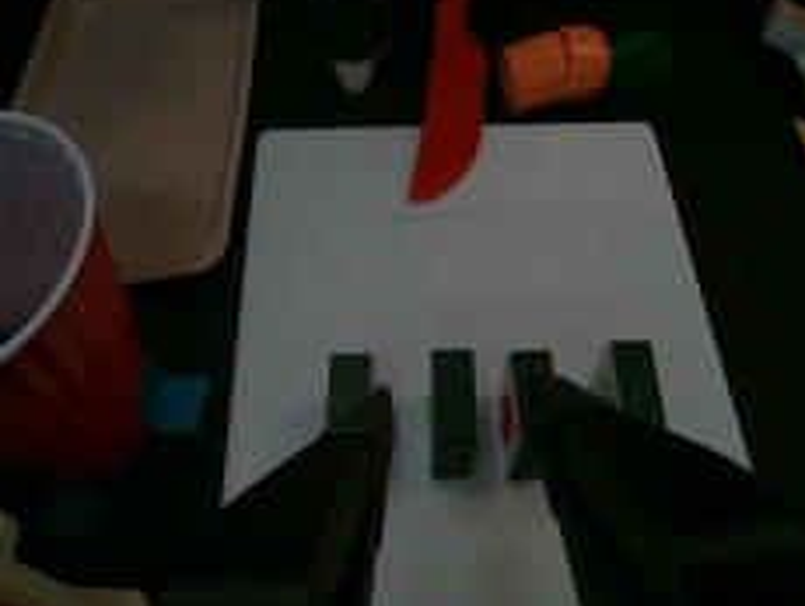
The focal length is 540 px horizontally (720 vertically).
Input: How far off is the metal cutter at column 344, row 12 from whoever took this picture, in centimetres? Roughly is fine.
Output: 38 cm
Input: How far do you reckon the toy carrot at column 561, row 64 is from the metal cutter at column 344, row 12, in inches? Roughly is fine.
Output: 6 in
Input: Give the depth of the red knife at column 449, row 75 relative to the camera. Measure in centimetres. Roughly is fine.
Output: 35 cm
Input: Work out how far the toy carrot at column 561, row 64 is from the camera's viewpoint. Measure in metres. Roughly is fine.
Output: 0.34 m
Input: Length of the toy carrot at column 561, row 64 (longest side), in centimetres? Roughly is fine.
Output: 12 cm
